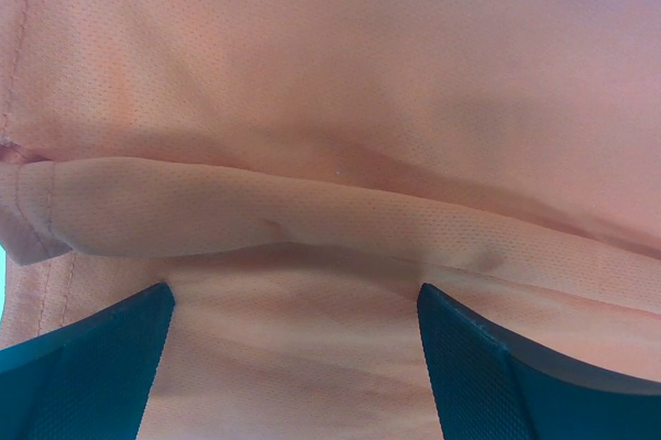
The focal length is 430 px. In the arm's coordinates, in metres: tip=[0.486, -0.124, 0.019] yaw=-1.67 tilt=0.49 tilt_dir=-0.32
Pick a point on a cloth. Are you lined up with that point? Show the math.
Cloth: pixel (320, 172)
Going straight down, the gripper lands at: (291, 289)
Error right in the image: about 0.009 m
Error up in the image: about 0.041 m
Image right, in the arm's axes = (cos(yaw), sin(yaw)) = (cos(-1.67), sin(-1.67)) = (-0.099, -0.995)
Image up, in the arm's axes = (-sin(yaw), cos(yaw)) = (0.995, -0.099)
Move = error right * image right + error up * image up = 0.009 * (-0.099, -0.995) + 0.041 * (0.995, -0.099) = (0.040, -0.013) m
Target = tip + move = (0.486, -0.124) + (0.040, -0.013) = (0.526, -0.137) m
Distance to move = sqrt(0.040^2 + (-0.013)^2) = 0.042 m
Lined up (within 0.02 m)? 0.042 >= 0.02, so no
